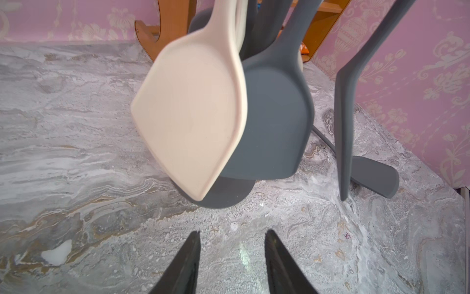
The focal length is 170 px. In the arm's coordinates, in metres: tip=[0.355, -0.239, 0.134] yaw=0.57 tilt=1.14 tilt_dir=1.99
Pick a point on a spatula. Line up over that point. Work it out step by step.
Spatula: pixel (188, 106)
Spot straight below the gripper: (199, 257)
Offset right in the picture ~ -0.039 m
Offset up in the picture ~ 0.069 m
Picture right, in the arm's axes = (cos(yaw), sin(yaw)) = (cos(0.57), sin(0.57)) = (0.842, 0.540)
Picture up, in the arm's axes = (-sin(yaw), cos(yaw)) = (-0.540, 0.842)
Move = offset right * picture right + offset up * picture up = -0.039 * (0.842, 0.540) + 0.069 * (-0.540, 0.842) = (-0.070, 0.037) m
Goal = tip + move = (0.355, -0.239) + (-0.070, 0.037) = (0.285, -0.202) m
Length of the move = sqrt((-0.070)**2 + 0.037**2) = 0.079 m
Lined up to begin with (within 0.02 m)? 0.079 >= 0.02, so no
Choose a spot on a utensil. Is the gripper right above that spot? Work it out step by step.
Utensil: pixel (266, 156)
Spot straight below the gripper: (199, 257)
Offset right in the picture ~ 0.030 m
Offset up in the picture ~ 0.059 m
Picture right, in the arm's axes = (cos(yaw), sin(yaw)) = (cos(0.57), sin(0.57)) = (0.842, 0.540)
Picture up, in the arm's axes = (-sin(yaw), cos(yaw)) = (-0.540, 0.842)
Move = offset right * picture right + offset up * picture up = 0.030 * (0.842, 0.540) + 0.059 * (-0.540, 0.842) = (-0.007, 0.066) m
Goal = tip + move = (0.355, -0.239) + (-0.007, 0.066) = (0.348, -0.173) m
Length of the move = sqrt((-0.007)**2 + 0.066**2) = 0.066 m
Lined up (within 0.02 m)? 0.066 >= 0.02, so no
